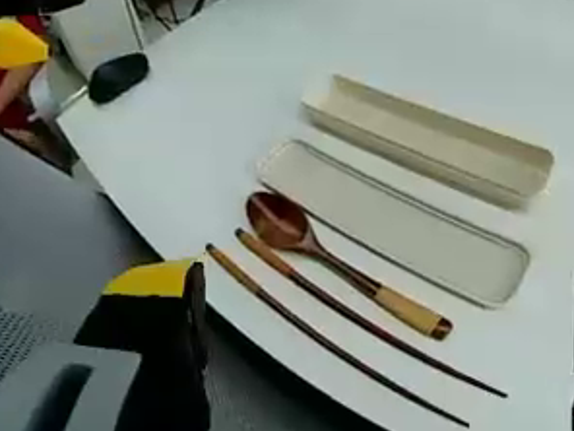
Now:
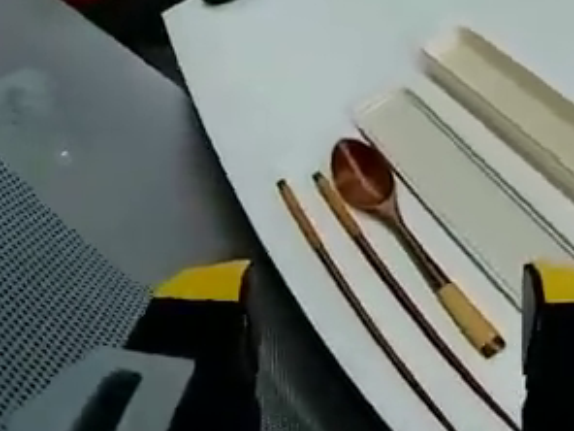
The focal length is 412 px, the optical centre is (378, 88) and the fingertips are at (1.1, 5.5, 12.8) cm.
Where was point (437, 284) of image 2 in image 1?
[371, 291]
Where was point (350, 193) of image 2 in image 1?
[271, 238]
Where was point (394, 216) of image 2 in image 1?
[315, 247]
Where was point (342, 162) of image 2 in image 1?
[257, 214]
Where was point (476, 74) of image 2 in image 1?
[355, 113]
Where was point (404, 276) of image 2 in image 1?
[341, 294]
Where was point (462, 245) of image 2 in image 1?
[382, 254]
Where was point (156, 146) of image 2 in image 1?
[84, 242]
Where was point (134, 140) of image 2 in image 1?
[66, 237]
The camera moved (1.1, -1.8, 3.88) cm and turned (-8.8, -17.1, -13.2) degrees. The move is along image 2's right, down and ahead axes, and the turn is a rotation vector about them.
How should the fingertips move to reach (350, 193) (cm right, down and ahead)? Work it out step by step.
Same point in image 1: (271, 238)
Lens distortion: too large to triangulate
Estimated depth ≈ 28.4 cm
Right of the camera ≈ -2.0 cm
Down from the camera ≈ 7.4 cm
From the fingertips = (right, down, depth) − fingertips = (-2.0, 7.4, 28.4) − (1.1, 5.5, 12.8) = (-3.1, 1.9, 15.6) cm
Between the fingers? no
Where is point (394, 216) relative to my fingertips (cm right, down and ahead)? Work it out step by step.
Same point in image 1: (315, 247)
Lens distortion: too large to triangulate
Estimated depth ≈ 27.3 cm
Right of the camera ≈ 1.1 cm
Down from the camera ≈ 8.8 cm
From the fingertips = (right, down, depth) − fingertips = (1.1, 8.8, 27.3) − (1.1, 5.5, 12.8) = (0.0, 3.3, 14.5) cm
Between the fingers? no
